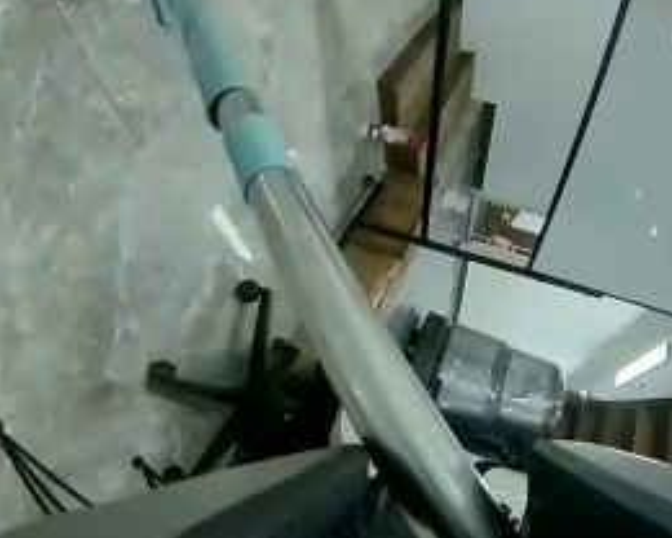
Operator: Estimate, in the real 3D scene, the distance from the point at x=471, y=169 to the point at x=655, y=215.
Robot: 2.018 m.
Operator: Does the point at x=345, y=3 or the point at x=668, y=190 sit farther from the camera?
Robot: The point at x=345, y=3.
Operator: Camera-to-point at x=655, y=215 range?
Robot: 0.923 m.
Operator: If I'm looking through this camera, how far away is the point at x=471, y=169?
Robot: 2.841 m.
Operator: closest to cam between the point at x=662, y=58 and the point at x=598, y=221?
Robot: The point at x=662, y=58.
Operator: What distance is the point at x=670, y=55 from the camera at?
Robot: 0.624 m.
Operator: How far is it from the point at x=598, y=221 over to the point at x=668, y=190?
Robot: 0.248 m.
